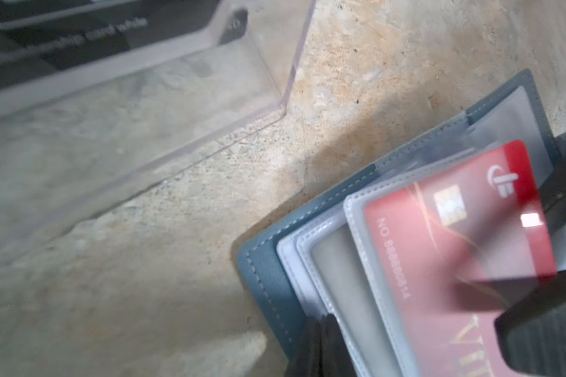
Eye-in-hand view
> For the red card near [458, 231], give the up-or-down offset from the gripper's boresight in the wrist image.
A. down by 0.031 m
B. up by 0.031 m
B.
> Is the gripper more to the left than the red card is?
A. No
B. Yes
B.
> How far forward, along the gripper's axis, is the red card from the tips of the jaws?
0.009 m.
